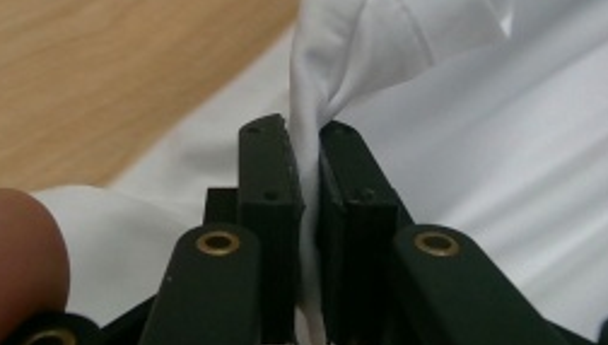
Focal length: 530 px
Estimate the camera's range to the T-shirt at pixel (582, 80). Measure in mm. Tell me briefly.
In this image, the depth of the T-shirt at pixel (582, 80) is roughly 169 mm.
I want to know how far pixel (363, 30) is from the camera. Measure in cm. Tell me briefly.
Pixel (363, 30) is at a depth of 9.8 cm.
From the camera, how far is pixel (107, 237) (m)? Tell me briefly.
Pixel (107, 237) sits 0.125 m from the camera.
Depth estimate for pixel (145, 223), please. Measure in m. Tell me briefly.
Pixel (145, 223) has a depth from the camera of 0.129 m.
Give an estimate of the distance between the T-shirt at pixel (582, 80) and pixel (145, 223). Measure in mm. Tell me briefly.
The vector from the T-shirt at pixel (582, 80) to pixel (145, 223) has a length of 138 mm.
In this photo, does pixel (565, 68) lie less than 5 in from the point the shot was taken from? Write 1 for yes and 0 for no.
0
